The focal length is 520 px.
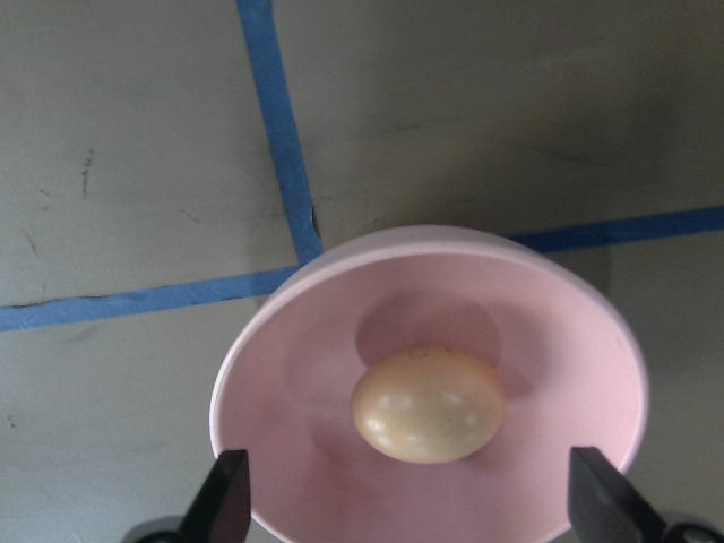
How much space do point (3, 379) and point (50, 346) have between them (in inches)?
1.15

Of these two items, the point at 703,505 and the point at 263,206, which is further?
the point at 703,505

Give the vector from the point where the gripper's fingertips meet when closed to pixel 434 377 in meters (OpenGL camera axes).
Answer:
(0.012, 0.021, -0.025)

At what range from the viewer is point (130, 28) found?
16.0cm

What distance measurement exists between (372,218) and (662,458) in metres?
0.18

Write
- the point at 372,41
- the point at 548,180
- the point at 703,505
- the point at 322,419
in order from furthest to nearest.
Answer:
the point at 703,505, the point at 322,419, the point at 548,180, the point at 372,41

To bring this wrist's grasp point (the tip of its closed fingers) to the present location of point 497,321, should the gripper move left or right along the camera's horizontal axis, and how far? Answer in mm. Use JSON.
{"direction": "right", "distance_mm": 37}

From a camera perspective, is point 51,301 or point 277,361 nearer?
point 277,361

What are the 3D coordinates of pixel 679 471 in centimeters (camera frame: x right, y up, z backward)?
(15.0, -9.7, -25.1)

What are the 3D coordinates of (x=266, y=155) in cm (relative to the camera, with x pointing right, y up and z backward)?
(-3.4, 3.9, -17.8)

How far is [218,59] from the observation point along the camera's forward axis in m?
0.16

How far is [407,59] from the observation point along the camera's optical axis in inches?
6.50

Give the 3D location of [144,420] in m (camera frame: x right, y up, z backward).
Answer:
(-0.098, -0.066, -0.230)

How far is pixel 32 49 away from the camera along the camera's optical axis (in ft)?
0.53

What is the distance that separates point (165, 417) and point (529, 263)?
175 mm

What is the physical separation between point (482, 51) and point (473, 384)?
0.11 metres

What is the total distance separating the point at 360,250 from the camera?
138mm

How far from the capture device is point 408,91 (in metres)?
0.17

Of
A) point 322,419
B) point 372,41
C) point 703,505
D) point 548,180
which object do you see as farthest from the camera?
point 703,505

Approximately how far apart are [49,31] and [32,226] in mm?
69

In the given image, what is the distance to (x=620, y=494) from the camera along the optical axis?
0.388ft

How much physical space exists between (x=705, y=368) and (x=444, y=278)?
12.9 cm

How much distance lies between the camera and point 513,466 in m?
0.20

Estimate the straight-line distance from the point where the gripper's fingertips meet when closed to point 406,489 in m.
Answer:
0.05

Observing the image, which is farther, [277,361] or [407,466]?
[407,466]

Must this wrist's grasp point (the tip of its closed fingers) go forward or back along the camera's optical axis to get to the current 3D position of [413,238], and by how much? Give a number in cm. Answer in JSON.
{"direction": "back", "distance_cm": 2.2}

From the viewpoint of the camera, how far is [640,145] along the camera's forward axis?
0.18 metres
